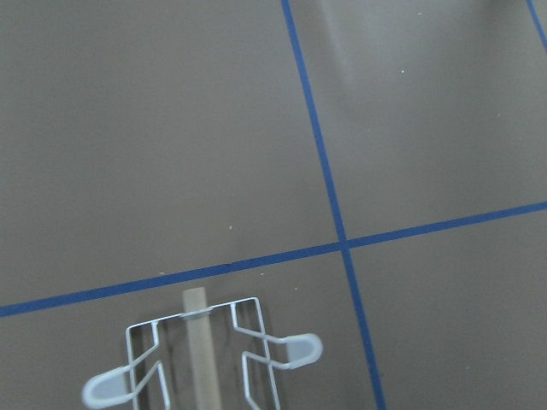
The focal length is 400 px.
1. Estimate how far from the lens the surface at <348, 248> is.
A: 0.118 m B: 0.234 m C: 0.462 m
C
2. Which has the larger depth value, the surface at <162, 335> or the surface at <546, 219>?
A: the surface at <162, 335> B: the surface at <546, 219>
B
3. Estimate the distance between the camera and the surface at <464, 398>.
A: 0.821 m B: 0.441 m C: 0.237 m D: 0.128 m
B
